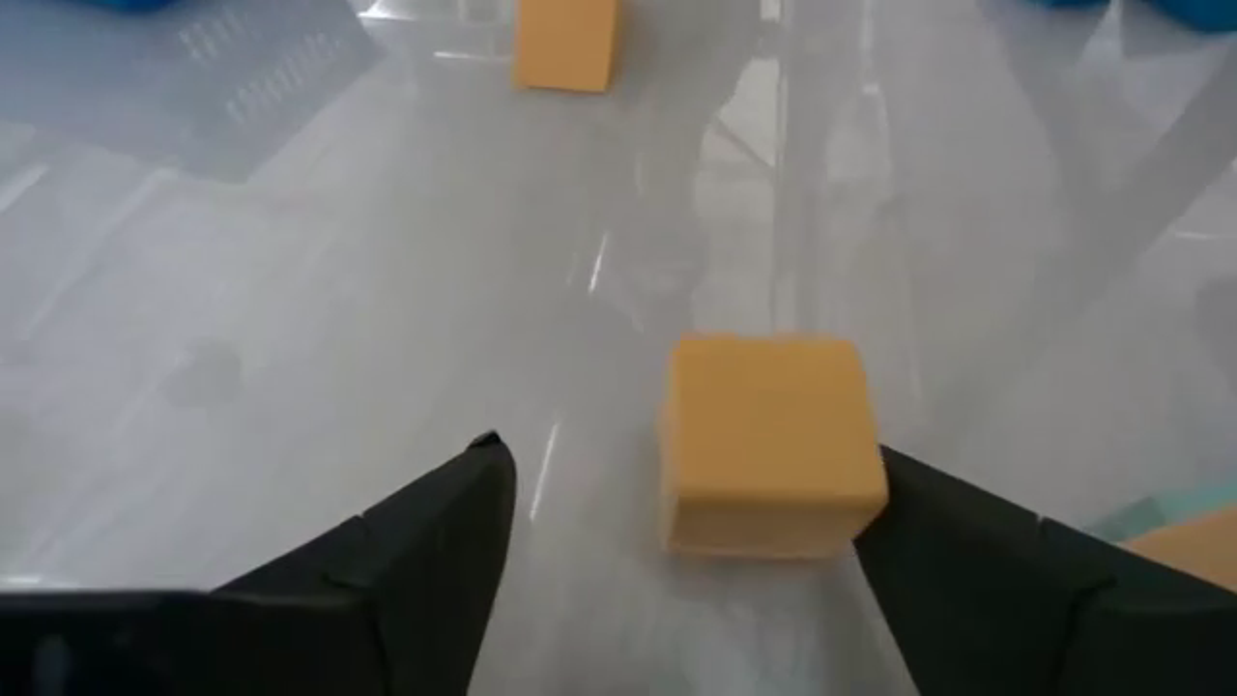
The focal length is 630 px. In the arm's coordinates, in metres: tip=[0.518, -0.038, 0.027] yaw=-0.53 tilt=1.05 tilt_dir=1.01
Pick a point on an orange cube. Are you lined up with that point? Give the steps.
Orange cube: pixel (762, 443)
Spot straight below the gripper: (682, 463)
Gap right in the picture ≈ 0.009 m
Gap up in the picture ≈ -0.007 m (measured in the arm's xy plane; from this camera angle, the point appears above the landing spot)
Picture right, in the arm's axes = (cos(yaw), sin(yaw)) = (cos(-0.53), sin(-0.53)) = (0.863, -0.506)
Picture up, in the arm's axes = (-sin(yaw), cos(yaw)) = (0.506, 0.863)
Move = gap right · picture right + gap up · picture up = 0.009 · (0.863, -0.506) + (-0.007) · (0.506, 0.863) = (0.004, -0.011) m
Target = tip + move = (0.518, -0.038) + (0.004, -0.011) = (0.522, -0.049) m
Length of the move = √(0.004² + (-0.011)²) = 0.012 m
Lined up (within 0.02 m)? 0.012 < 0.02, so yes
